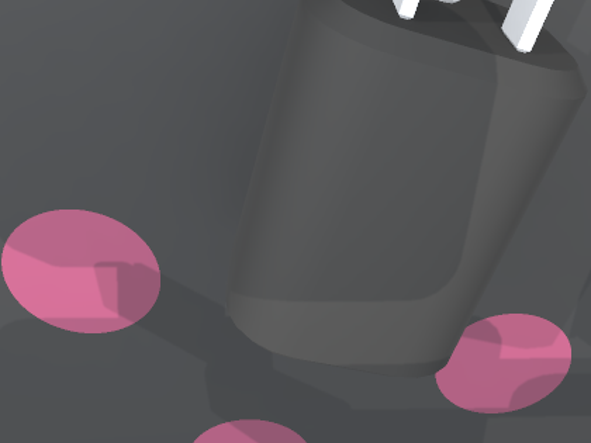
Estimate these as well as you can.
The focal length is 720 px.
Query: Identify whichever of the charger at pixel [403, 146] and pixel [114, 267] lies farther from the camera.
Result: Of the charger at pixel [403, 146] and pixel [114, 267], the more remote from the camera is pixel [114, 267].
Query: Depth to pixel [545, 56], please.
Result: Relative to the camera, pixel [545, 56] sits at a depth of 7.4 cm.
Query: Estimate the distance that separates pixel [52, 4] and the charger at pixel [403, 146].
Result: A straight line from pixel [52, 4] to the charger at pixel [403, 146] would be 4.9 cm long.
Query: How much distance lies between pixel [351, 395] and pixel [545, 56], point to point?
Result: The 3D distance between pixel [351, 395] and pixel [545, 56] comes to 7.6 cm.
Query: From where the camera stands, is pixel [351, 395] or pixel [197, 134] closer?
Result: Of pixel [197, 134] and pixel [351, 395], the one nearer the lens is pixel [197, 134].
